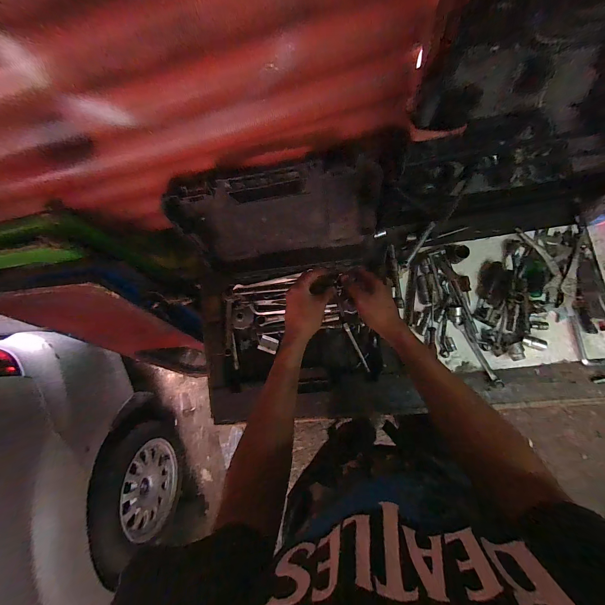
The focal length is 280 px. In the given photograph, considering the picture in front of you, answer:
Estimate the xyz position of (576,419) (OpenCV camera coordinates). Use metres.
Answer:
(1.157, 0.495, 1.199)

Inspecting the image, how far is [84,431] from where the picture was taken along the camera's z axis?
1019 millimetres

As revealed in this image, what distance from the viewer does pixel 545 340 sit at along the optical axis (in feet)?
2.373

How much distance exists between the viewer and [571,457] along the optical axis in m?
1.196

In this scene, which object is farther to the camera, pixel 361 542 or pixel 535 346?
pixel 535 346

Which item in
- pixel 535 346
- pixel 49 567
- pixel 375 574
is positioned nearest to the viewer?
pixel 375 574

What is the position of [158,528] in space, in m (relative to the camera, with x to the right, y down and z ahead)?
(-0.637, 1.001, 1.256)

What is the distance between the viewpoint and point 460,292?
2.502 ft

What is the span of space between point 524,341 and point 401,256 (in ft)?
1.219

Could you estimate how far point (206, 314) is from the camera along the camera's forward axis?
0.816 metres

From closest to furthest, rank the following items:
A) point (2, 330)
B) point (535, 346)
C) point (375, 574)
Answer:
point (375, 574) < point (535, 346) < point (2, 330)

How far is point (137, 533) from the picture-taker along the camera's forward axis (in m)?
1.147

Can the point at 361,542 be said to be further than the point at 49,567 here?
No

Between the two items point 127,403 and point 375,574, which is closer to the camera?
point 375,574

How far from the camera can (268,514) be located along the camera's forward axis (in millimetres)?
376

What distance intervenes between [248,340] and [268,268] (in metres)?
0.211

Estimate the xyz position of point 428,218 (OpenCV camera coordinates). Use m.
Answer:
(0.348, -0.231, 0.786)

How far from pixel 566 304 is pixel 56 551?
63.62 inches

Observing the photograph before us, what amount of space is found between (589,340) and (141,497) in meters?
1.666

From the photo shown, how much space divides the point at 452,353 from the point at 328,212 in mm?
490

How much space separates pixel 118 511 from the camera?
3.533 feet

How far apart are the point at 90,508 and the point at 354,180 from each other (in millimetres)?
1321

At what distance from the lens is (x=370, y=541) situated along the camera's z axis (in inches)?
9.97
